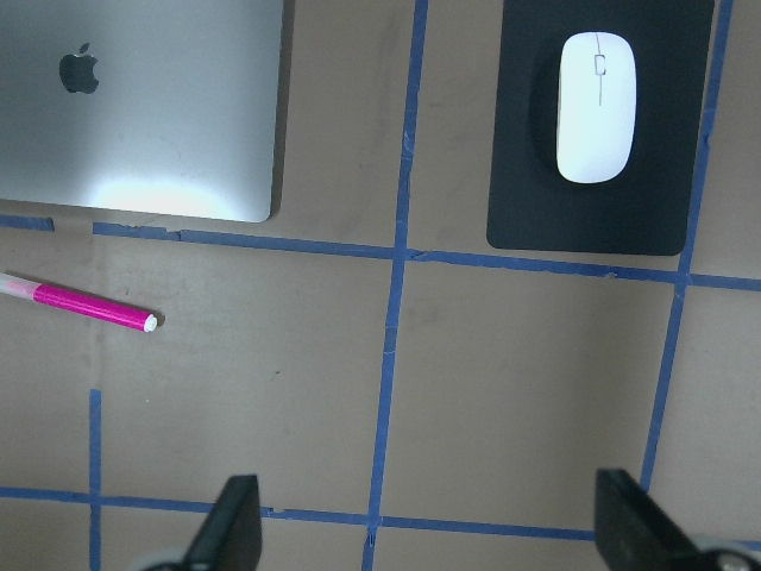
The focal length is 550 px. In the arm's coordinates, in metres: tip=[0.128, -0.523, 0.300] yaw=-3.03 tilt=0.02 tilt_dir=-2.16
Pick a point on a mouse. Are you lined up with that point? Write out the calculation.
Mouse: at (598, 70)
Going straight down, the gripper lands at: (393, 319)
Offset right in the picture ≈ 0.156 m
Offset up in the picture ≈ 0.192 m
Picture right, in the arm's axes = (cos(yaw), sin(yaw)) = (cos(-3.03), sin(-3.03)) = (-0.994, -0.111)
Picture up, in the arm's axes = (-sin(yaw), cos(yaw)) = (0.111, -0.994)
Move = offset right × picture right + offset up × picture up = 0.156 × (-0.994, -0.111) + 0.192 × (0.111, -0.994) = (-0.134, -0.208) m
Goal = tip + move = (0.128, -0.523) + (-0.134, -0.208) = (-0.006, -0.731) m
Distance to move = √((-0.134)² + (-0.208)²) = 0.247 m
Lined up (within 0.02 m)? 0.247 ≥ 0.02, so no
